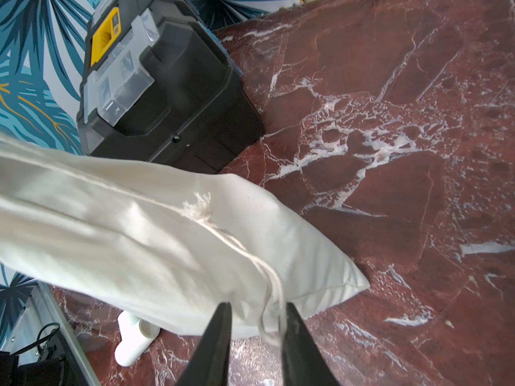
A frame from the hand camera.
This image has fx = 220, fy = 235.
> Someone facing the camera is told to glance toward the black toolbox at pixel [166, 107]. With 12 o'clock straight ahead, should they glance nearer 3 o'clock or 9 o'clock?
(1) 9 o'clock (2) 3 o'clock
2
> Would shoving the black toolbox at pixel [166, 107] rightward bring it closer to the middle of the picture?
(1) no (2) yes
2
